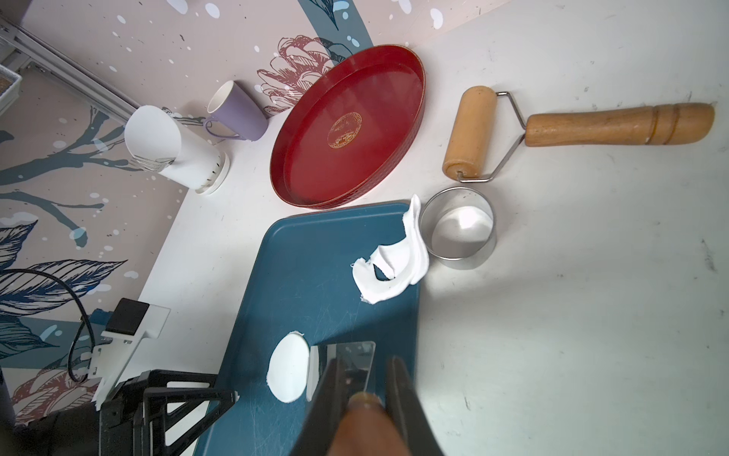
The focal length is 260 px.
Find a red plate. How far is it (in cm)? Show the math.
Pixel: (350, 127)
Opposite edges: (281, 198), (419, 60)
Apparent size = √((419 − 281)² + (198 − 60)²) = 195 px
Physical size ≈ 29.8 cm
Depth = focal length × physical size / apparent size = 260 × 29.8 / 195 = 39.7 cm
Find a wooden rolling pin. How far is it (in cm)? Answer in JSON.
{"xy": [664, 124], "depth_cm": 19.3}
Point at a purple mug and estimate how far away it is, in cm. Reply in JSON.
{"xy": [234, 110], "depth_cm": 53.6}
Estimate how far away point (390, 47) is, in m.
0.435
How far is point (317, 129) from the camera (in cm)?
48.6
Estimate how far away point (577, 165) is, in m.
0.236
